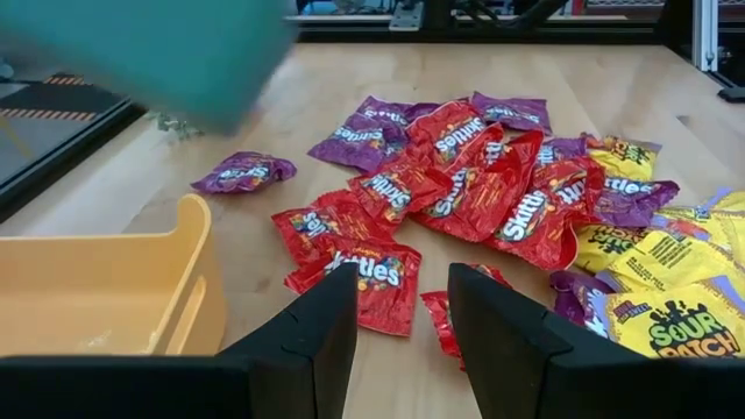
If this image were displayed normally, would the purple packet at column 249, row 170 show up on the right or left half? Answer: left
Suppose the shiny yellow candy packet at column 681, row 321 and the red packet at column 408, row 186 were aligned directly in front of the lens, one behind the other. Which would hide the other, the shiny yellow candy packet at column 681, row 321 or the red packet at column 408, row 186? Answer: the shiny yellow candy packet
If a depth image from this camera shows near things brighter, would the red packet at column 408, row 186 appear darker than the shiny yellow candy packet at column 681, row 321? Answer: yes
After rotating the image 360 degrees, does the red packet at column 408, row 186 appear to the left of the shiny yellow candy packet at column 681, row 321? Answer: yes
